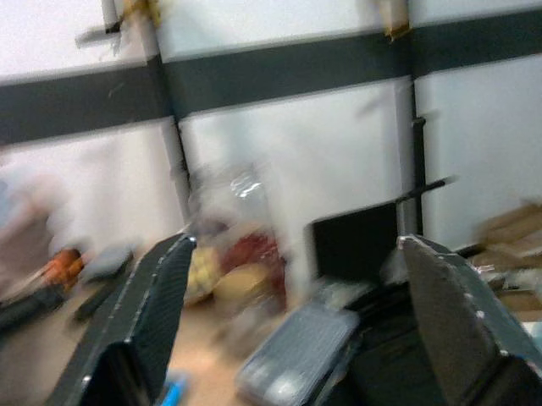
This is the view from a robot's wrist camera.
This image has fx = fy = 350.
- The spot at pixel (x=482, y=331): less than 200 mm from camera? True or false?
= true
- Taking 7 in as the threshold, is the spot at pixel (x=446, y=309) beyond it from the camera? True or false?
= false
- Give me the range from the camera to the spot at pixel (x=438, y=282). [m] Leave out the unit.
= 0.085
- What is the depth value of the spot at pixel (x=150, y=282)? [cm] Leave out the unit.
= 7.6
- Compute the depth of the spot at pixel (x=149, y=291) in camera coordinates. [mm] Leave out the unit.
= 73
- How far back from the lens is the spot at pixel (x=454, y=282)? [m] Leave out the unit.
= 0.079
